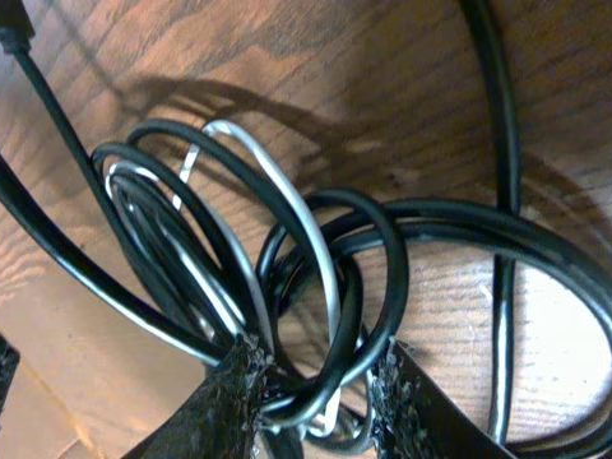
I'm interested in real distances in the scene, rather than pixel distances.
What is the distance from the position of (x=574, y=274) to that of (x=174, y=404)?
1.022 feet

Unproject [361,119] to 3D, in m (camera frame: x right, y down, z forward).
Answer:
(0.013, -0.027, 0.100)

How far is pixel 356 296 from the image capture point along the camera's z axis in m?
0.103

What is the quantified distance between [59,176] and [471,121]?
21.1 centimetres

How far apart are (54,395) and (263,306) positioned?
0.739 meters

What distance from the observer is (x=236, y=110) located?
12.1 centimetres

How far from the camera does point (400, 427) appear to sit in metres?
0.065

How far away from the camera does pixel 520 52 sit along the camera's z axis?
7.5 centimetres

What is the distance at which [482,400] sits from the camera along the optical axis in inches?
4.93

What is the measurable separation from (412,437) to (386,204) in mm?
50

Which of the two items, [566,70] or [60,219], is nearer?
[566,70]

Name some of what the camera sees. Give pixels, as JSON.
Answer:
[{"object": "white cord", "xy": [237, 131]}]

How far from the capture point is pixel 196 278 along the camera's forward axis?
110 mm

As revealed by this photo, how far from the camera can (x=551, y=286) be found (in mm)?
94

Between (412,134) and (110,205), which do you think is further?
(110,205)

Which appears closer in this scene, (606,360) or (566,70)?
(566,70)

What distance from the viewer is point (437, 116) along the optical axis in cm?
8.9

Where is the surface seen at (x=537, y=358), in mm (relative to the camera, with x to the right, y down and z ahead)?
(60, 34, 107)
